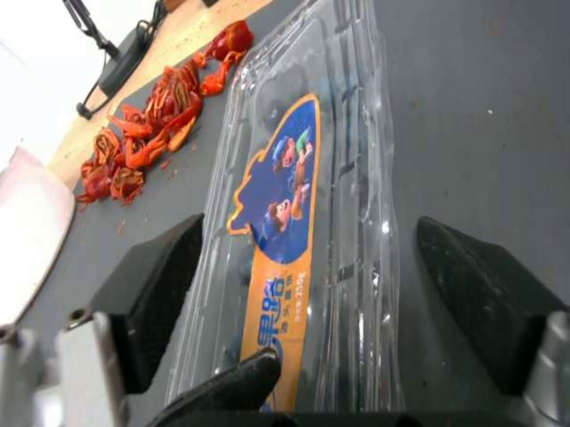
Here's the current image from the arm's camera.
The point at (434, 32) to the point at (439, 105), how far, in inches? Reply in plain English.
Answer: Approximately 1.9 inches.
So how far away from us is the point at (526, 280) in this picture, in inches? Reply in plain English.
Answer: About 3.2 inches from the camera.
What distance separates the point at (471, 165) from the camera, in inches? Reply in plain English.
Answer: Approximately 5.1 inches.
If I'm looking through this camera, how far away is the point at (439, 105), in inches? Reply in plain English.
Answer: Somewhere near 5.9 inches.
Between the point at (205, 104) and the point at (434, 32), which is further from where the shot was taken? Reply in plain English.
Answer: The point at (205, 104) is the more distant one.
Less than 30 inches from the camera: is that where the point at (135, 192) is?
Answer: Yes
